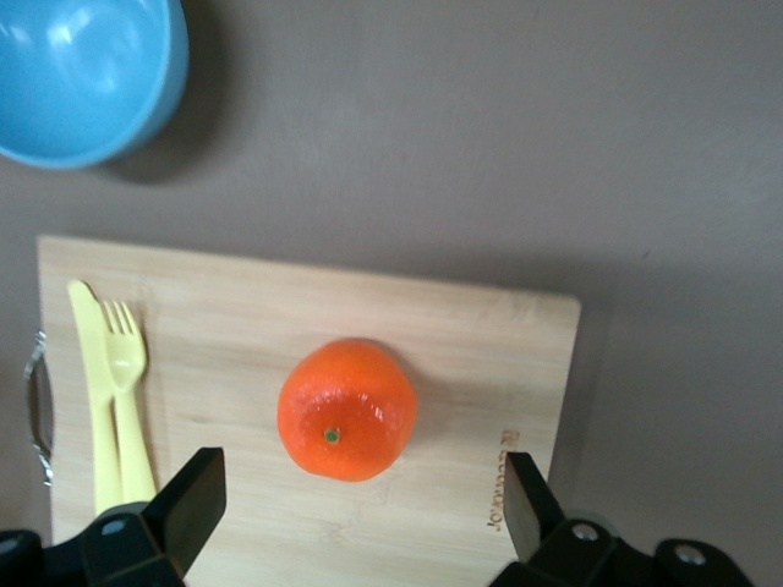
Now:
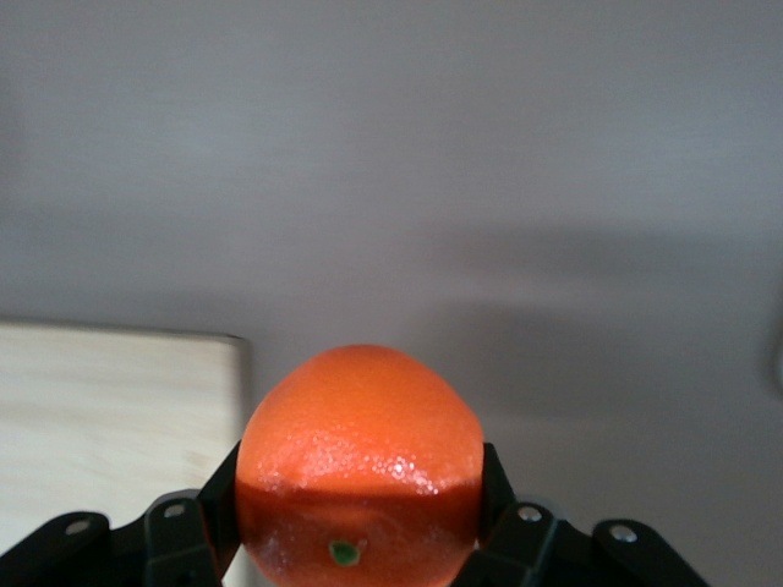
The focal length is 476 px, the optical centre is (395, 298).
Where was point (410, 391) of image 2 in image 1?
moved
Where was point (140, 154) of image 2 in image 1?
[498, 78]
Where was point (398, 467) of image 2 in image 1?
moved
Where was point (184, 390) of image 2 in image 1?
[516, 358]
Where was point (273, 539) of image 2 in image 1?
moved
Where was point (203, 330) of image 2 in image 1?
[537, 290]
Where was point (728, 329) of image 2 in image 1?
out of view
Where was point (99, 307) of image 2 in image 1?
[417, 256]
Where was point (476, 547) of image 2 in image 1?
on the gripper
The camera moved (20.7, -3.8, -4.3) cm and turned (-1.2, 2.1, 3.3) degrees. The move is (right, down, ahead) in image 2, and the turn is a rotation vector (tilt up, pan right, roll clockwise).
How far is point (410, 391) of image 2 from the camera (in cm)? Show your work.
Same point in image 1: it moved, so can't triangulate
Depth by eye ≈ 13.0 cm
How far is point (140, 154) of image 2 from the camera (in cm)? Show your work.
Same point in image 1: (498, 78)
Lens distortion: small
Without the rotation = (498, 78) rotated by (1.2, -2.1, -3.3) degrees = (468, 62)
Parallax in x = 468 - 140 = 328 px
Pixels from centre = 468 - 395 = 73 px
Depth = (focal length * move right - pixels from centre * move ahead) / parallax = (476 * 20.7 - 73 * (-4.3)) / 328 = (9853.2 - (-313.9)) / 328 = 10167.1 / 328 = 31.0 cm
